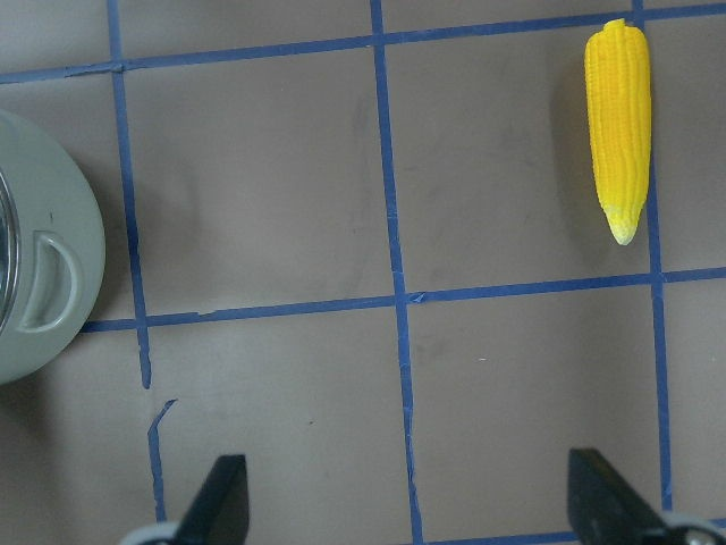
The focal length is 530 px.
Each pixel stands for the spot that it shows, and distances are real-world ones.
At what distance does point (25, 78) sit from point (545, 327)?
53.4 centimetres

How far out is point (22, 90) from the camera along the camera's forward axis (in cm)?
48.4

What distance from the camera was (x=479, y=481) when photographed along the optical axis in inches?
19.76

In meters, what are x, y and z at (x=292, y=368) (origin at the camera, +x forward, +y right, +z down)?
(0.498, -0.068, 0.089)

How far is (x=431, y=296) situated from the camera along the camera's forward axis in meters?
0.49

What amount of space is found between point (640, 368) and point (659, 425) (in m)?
0.06

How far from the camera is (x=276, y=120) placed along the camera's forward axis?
19.00 inches

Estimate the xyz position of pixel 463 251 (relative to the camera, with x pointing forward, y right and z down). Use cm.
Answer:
(48.8, 9.2, -2.1)

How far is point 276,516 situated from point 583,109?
47.7 cm

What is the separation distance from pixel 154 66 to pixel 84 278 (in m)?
0.21

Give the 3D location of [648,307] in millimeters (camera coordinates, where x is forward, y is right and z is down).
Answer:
(489, 264, 30)

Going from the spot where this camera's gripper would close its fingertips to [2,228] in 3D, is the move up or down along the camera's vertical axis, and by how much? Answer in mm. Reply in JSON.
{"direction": "up", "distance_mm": 90}

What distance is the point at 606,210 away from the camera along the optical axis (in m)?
0.46

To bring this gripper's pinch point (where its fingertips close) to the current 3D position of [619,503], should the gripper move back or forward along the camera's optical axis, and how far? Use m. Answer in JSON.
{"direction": "back", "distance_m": 0.044}

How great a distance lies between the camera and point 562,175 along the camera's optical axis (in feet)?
1.58

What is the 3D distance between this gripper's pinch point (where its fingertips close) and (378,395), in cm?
34.2

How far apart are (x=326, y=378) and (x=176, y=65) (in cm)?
32.1

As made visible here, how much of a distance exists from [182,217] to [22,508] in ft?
1.07

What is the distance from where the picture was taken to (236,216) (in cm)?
48.9

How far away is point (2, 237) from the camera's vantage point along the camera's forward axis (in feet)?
1.22

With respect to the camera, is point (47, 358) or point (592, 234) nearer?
point (47, 358)

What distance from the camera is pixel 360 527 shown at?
0.51 meters

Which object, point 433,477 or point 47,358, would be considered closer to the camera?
point 47,358

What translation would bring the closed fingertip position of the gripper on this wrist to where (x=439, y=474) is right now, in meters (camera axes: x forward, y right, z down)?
(0.342, 0.059, 0.132)
